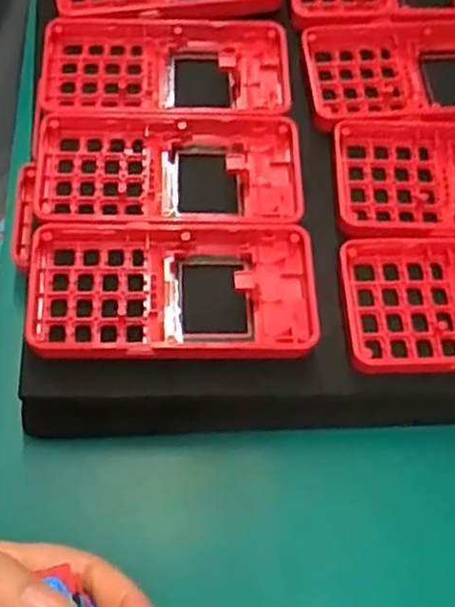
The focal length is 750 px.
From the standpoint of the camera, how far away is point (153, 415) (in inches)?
12.66

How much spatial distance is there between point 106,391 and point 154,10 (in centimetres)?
22.0

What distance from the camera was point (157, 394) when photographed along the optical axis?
1.015 feet

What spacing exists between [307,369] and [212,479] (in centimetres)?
9.4

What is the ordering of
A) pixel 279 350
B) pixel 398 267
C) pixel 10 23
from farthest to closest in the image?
pixel 10 23 > pixel 398 267 > pixel 279 350

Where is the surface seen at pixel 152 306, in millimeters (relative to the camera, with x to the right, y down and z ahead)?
(-33, 1, 324)

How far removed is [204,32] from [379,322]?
18.8 cm

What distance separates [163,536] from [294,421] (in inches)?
3.99

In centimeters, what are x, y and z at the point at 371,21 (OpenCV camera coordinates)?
(7.8, -15.4, 42.8)

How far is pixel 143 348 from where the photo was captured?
307 mm

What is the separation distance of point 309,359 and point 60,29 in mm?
220

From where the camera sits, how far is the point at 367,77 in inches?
16.15

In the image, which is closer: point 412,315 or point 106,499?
point 412,315

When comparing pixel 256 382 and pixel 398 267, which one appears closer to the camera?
pixel 256 382

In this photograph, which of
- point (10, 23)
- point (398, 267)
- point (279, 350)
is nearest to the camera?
point (279, 350)

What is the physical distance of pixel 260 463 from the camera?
0.375 m

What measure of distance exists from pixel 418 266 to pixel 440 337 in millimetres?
38

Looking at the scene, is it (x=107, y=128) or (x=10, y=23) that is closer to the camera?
(x=107, y=128)

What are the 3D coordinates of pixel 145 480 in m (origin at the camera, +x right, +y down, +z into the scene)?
(-0.042, 0.090, 0.372)

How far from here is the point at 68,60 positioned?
391mm

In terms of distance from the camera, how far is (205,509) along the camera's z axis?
0.381 m

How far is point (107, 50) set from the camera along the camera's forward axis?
398 mm

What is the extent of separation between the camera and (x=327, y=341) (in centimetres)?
32.1
